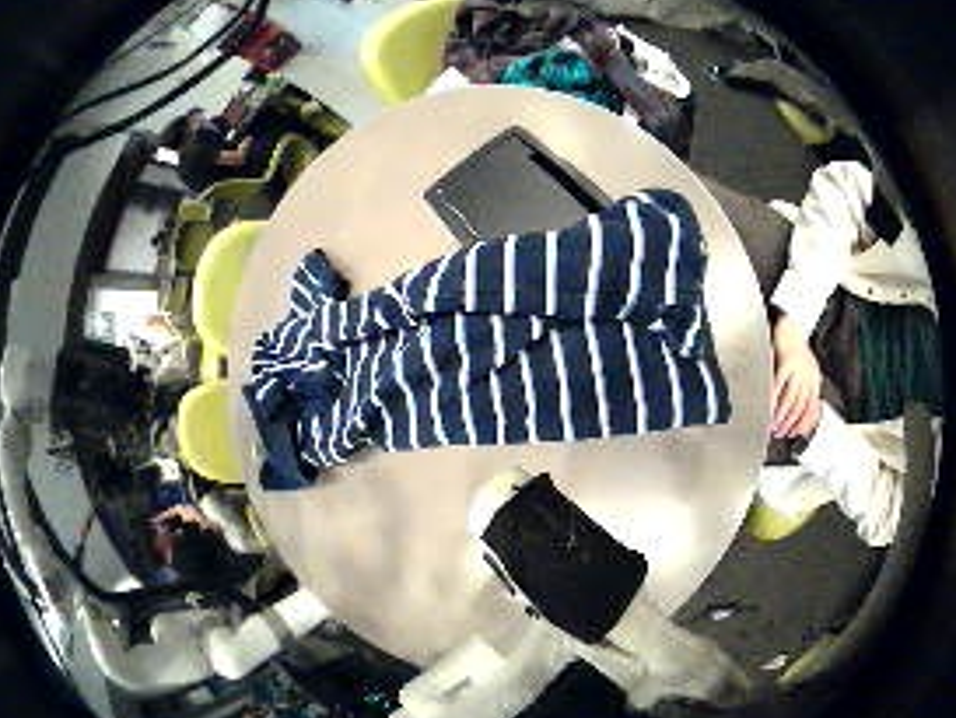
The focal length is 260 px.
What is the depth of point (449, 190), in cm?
24.6
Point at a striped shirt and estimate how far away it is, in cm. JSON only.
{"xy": [569, 334], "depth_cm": 19.1}
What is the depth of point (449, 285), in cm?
18.6
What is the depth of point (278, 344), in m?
0.33
